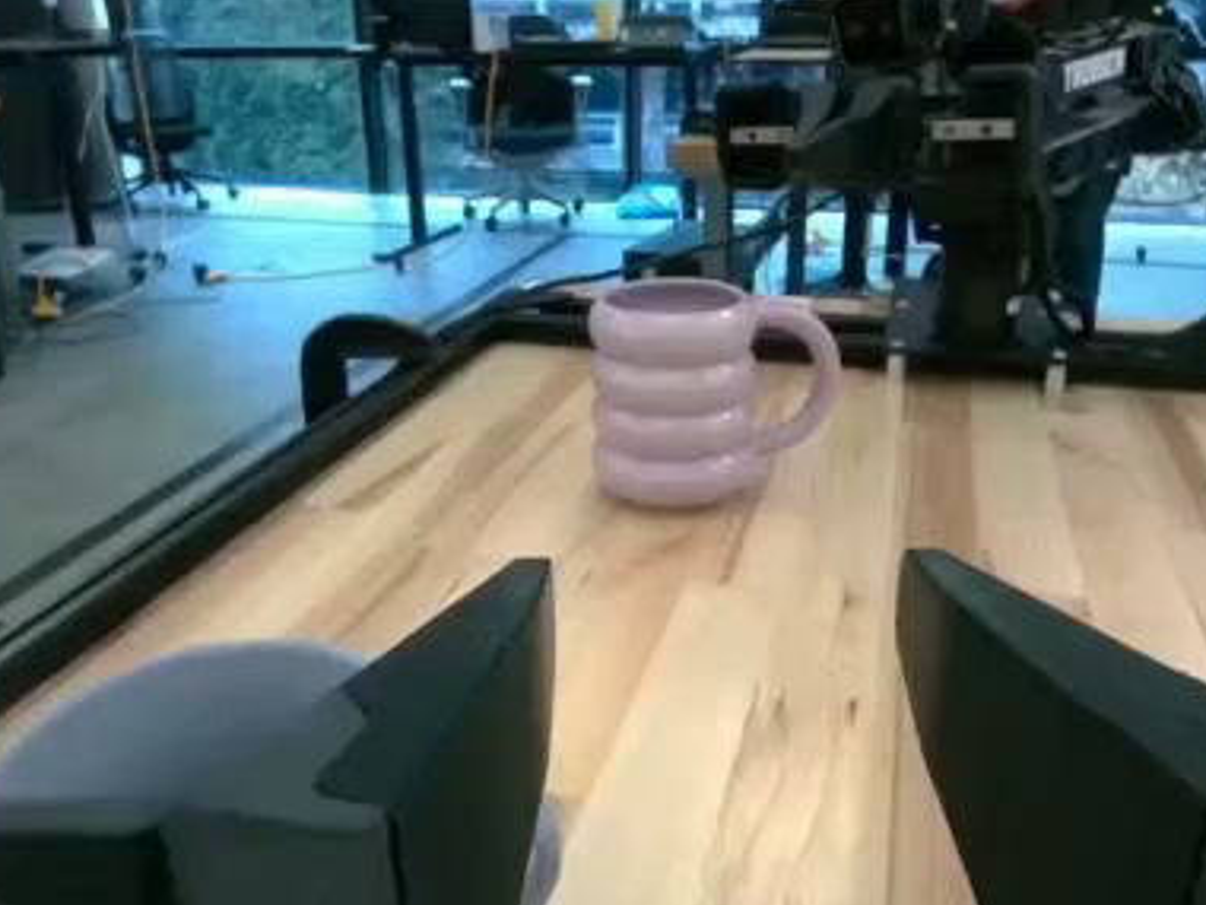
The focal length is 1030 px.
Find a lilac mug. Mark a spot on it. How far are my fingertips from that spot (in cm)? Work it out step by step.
Where the fingertips would meet: pixel (721, 599), depth ≈ 11.0 cm
Lilac mug: pixel (683, 442), depth ≈ 52.3 cm
Forward = object depth − fingertip depth = 52.3 − 11.0 = 41.3 cm
Right of the fingertips ≈ 1.9 cm
Down from the fingertips ≈ -0.7 cm
Distance = √(forward² + right² + down²) = √(41.3² + 1.9² + (-0.7)²) = 41.3 cm
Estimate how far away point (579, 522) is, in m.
0.533
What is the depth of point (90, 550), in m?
2.142
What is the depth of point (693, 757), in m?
0.363
